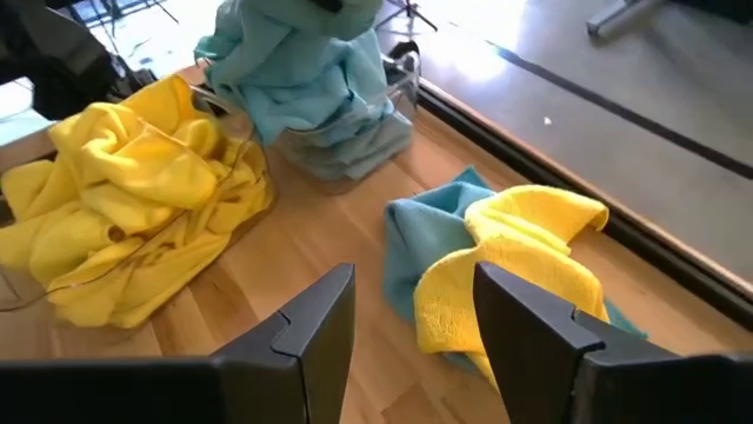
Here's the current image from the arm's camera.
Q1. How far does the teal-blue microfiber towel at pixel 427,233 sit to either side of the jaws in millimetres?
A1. Probably 27 millimetres to the right.

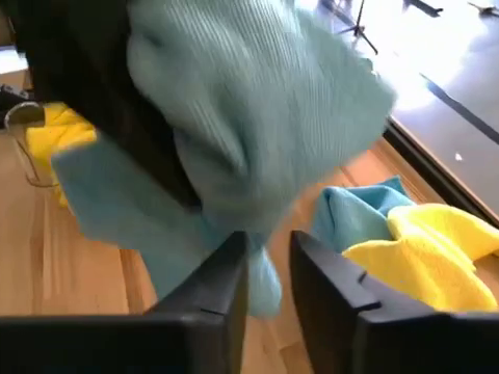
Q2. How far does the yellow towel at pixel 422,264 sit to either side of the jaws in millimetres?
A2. Probably 151 millimetres to the right.

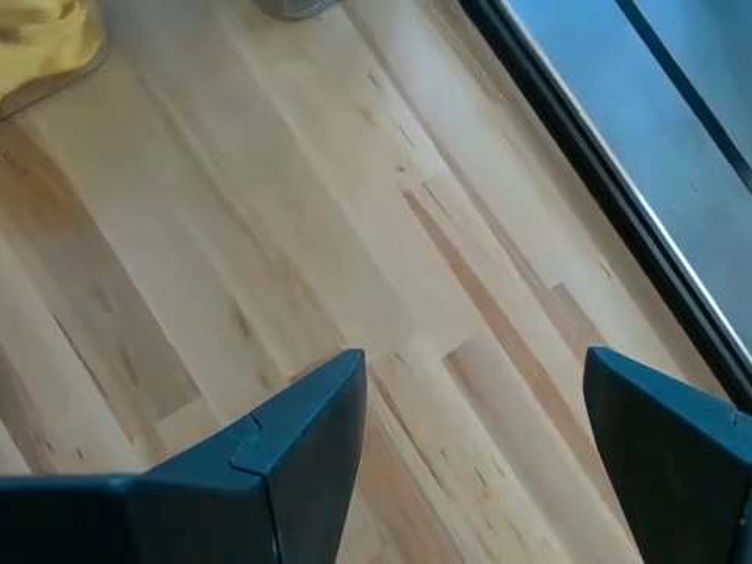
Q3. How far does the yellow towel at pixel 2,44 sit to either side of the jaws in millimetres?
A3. Probably 242 millimetres to the left.

